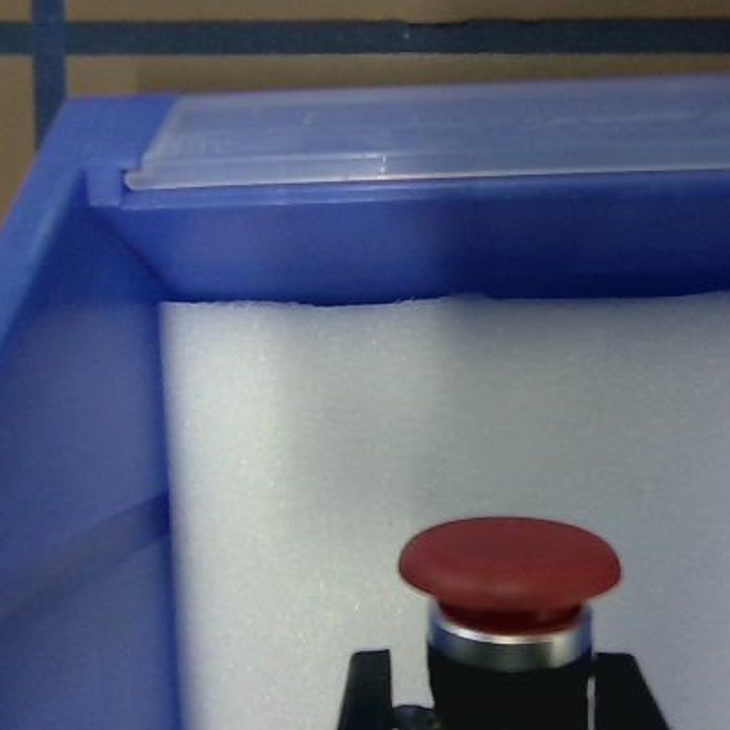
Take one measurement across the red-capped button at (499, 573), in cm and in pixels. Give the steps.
Physical size ≈ 3.9 cm
Endpoints: (399, 567), (618, 582)
Size in the image = sqrt((618 - 399)^2 + (582 - 567)^2) = 220 px
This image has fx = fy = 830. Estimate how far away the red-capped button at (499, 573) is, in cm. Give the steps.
Distance from the camera = focal length * physical size / size in the image = 830 * 3.9 / 220 = 14.7 cm
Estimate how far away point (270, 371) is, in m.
0.23
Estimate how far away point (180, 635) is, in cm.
23.3
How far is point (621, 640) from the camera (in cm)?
23.3
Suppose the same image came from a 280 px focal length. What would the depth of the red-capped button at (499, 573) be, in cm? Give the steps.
Distance from the camera = focal length * physical size / size in the image = 280 * 3.9 / 220 = 5.0 cm
